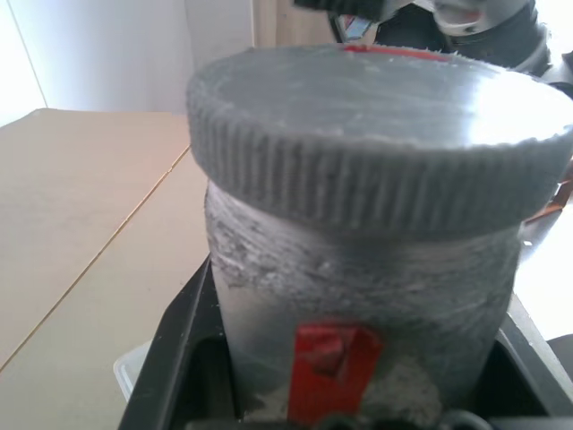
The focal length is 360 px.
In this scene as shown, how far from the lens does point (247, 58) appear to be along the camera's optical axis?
7.4cm

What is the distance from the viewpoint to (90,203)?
435 millimetres

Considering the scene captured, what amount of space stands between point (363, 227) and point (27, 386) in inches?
11.15

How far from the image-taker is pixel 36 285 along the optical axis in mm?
314

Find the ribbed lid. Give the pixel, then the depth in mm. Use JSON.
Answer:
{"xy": [376, 134], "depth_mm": 47}

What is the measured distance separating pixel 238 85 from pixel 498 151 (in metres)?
0.041

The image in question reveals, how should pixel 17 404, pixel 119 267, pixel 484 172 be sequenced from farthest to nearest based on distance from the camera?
pixel 119 267 > pixel 17 404 > pixel 484 172

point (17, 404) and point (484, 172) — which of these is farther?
point (17, 404)

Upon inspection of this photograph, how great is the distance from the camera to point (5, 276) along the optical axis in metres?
0.325

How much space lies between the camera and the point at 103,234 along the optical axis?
1.246ft

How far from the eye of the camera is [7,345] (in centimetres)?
26.1

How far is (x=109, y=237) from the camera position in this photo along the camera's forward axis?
1.224ft

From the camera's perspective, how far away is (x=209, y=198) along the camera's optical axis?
0.064 m

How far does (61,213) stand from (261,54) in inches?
16.99

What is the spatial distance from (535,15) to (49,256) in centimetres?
45.6

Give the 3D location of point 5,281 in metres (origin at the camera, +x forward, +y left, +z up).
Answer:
(0.319, 0.259, -0.061)

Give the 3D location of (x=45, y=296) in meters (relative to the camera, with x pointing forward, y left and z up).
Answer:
(0.302, 0.211, -0.070)

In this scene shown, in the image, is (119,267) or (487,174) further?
(119,267)
